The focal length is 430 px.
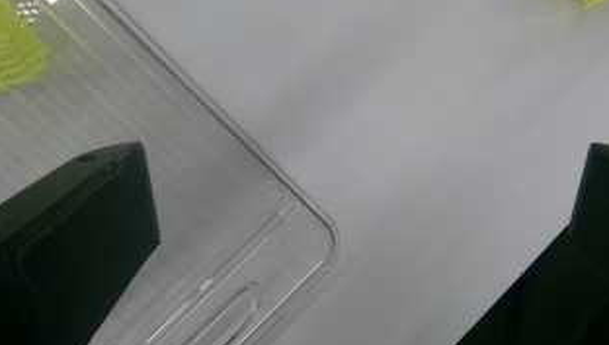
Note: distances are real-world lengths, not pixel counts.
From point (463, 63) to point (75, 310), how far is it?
187mm

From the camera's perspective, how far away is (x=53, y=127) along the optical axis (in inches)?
6.88

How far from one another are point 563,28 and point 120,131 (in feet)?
0.703

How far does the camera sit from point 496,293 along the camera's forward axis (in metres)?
0.217

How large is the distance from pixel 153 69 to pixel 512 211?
18.4cm

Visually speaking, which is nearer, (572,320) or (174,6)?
(174,6)

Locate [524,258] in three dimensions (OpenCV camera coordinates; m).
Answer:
(0.119, 0.047, 0.218)

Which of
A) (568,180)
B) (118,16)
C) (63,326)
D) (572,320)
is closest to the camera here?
(63,326)

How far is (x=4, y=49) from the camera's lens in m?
0.168

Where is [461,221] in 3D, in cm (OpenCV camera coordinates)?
(8.0, 2.5, 20.8)

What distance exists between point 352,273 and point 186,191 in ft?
0.280

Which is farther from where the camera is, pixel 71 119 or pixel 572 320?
pixel 572 320

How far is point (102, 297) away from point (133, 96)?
0.394ft

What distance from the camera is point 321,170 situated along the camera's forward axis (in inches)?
7.65

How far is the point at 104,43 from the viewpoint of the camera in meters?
0.174

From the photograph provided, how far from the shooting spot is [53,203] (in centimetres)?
6.6

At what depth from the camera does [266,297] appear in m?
0.197

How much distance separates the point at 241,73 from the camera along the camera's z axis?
0.183 meters

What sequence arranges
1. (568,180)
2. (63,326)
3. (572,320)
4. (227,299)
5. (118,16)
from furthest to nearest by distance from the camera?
(572,320)
(568,180)
(227,299)
(118,16)
(63,326)

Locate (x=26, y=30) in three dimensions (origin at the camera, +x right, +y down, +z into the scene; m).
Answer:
(-0.102, -0.053, 0.168)

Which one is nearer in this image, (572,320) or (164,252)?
(164,252)

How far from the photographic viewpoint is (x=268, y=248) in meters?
0.195

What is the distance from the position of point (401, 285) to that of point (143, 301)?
0.391 ft
